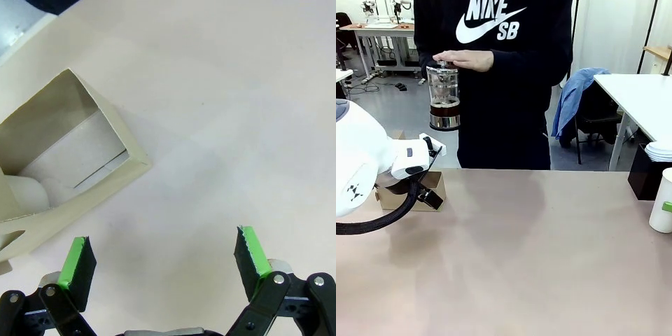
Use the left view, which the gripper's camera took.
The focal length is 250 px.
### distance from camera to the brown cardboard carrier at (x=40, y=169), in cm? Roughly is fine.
It's roughly 26 cm from the lens.

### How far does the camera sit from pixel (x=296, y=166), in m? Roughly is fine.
Somewhere near 0.23 m.

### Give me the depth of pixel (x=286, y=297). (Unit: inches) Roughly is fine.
I'd estimate 3 in.

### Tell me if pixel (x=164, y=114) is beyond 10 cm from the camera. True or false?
True

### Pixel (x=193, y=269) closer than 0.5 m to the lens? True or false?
True

